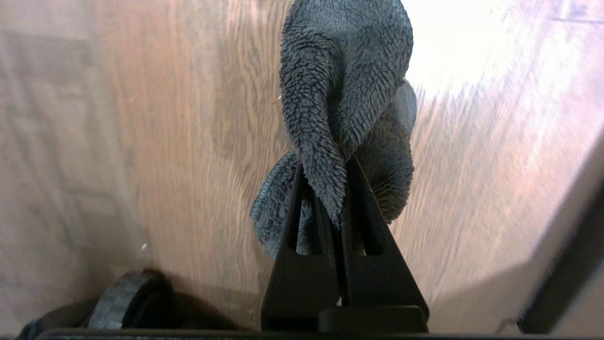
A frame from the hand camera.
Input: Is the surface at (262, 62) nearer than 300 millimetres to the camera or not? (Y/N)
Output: N.
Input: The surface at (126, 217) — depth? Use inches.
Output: That's 20.0 inches.
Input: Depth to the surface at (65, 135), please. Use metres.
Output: 0.456 metres from the camera.
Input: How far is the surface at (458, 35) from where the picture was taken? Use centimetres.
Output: Estimated at 32.5 centimetres.
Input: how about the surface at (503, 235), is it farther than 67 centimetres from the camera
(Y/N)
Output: N.
